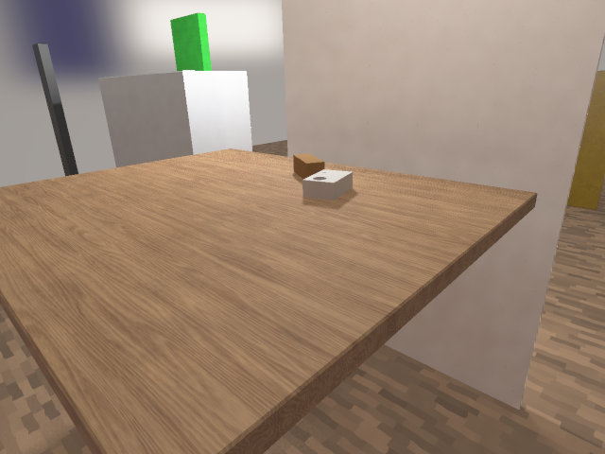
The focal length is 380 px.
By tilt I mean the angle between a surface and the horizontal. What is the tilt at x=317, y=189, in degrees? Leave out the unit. 90
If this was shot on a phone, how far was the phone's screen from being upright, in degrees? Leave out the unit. 21
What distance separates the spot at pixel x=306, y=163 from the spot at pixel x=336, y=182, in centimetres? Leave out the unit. 14.2
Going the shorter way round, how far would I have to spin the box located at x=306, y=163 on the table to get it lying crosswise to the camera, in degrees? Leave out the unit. 74
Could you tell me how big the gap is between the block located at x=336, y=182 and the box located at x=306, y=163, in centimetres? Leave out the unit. 3.4
